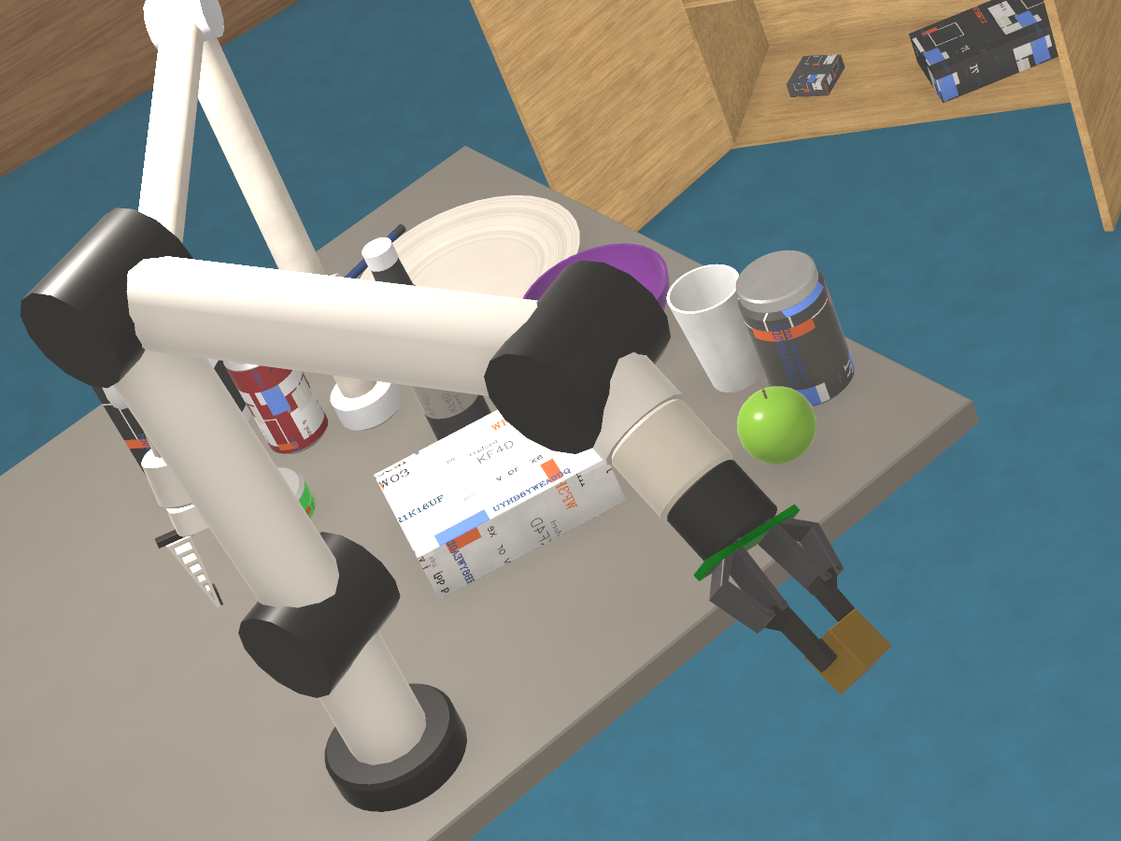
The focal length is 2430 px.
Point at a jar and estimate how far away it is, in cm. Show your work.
Pixel: (794, 325)
Endpoints: (766, 254), (823, 401)
Size in the image = √((823 - 766)² + (401 - 254)²) = 158 px
Physical size ≈ 14.6 cm
Distance from the camera = focal length × physical size / size in the image = 2430 × 14.6 / 158 = 224.5 cm
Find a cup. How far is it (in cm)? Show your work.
Pixel: (716, 326)
Endpoints: (698, 268), (728, 391)
Size in the image = √((728 - 698)² + (391 - 268)²) = 127 px
Physical size ≈ 12.0 cm
Distance from the camera = focal length × physical size / size in the image = 2430 × 12.0 / 127 = 229.6 cm
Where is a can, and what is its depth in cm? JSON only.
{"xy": [280, 406], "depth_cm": 244.5}
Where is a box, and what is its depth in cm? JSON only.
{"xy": [491, 499], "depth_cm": 222.5}
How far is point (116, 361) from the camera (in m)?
1.76
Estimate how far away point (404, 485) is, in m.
2.29
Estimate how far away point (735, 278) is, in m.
2.27
